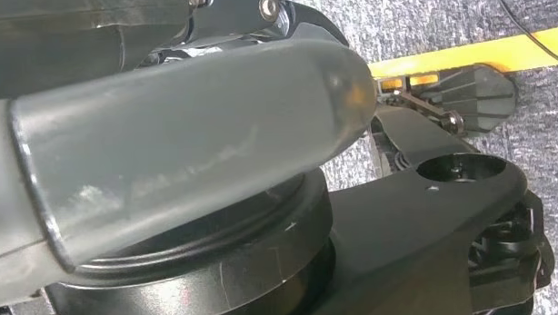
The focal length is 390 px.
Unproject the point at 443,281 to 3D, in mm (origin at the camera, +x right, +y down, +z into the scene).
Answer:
(69, 53, 173)

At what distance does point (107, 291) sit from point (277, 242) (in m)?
0.052

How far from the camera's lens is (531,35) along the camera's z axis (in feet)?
1.620

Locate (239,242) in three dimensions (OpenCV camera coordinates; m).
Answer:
(-0.012, 0.026, 0.119)

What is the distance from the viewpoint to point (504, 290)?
19.7cm

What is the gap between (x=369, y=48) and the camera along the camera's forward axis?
0.600 meters

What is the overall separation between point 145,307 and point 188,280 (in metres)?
0.015

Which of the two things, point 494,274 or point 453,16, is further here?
point 453,16

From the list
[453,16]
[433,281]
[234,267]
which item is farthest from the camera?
[453,16]

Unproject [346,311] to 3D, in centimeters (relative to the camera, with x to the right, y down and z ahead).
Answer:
(2.4, 5.5, 14.3)

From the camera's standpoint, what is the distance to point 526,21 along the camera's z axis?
0.495 metres

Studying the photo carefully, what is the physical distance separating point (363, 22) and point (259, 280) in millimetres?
544

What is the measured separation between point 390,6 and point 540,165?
0.291 m

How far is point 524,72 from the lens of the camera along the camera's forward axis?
1.685 feet

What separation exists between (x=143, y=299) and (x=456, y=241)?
13.4 centimetres

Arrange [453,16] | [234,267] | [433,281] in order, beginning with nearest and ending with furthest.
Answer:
[234,267] < [433,281] < [453,16]

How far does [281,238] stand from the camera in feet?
0.404

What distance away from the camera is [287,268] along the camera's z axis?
126 millimetres

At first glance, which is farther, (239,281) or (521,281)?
(521,281)

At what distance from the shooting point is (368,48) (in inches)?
23.63

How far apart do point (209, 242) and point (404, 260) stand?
8.5 centimetres

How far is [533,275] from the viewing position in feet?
0.671

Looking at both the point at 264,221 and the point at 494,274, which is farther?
the point at 494,274
